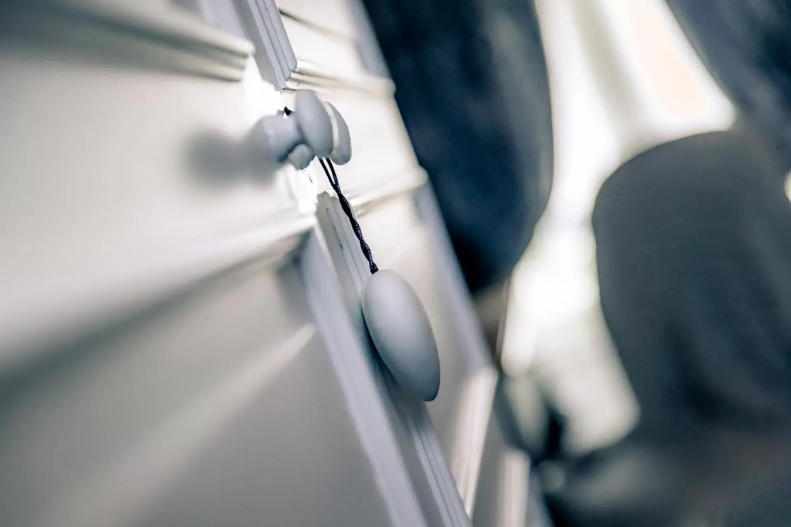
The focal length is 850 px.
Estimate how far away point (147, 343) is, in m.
0.205
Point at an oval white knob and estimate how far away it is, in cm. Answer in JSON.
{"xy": [402, 333], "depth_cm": 29.0}
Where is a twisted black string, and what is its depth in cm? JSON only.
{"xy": [348, 212], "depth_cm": 32.3}
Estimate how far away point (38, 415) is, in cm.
17.9
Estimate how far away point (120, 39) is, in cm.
21.9
